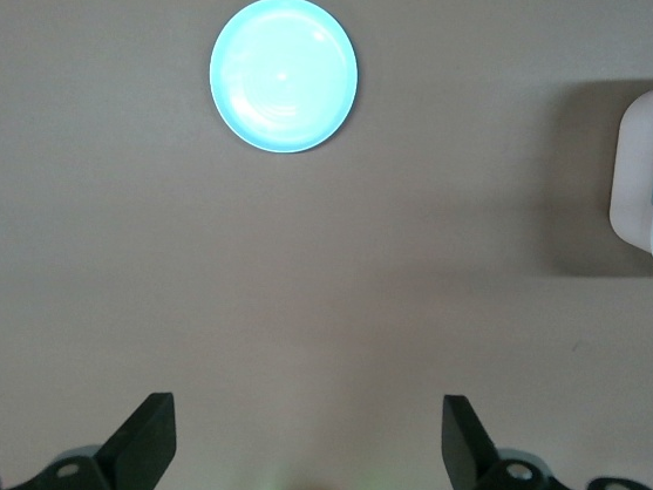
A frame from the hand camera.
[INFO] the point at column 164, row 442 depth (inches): 5.7
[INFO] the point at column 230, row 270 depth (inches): 25.2
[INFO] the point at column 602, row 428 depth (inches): 26.1
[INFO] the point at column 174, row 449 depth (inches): 6.0
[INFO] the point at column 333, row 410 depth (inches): 26.7
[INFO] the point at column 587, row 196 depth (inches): 23.3
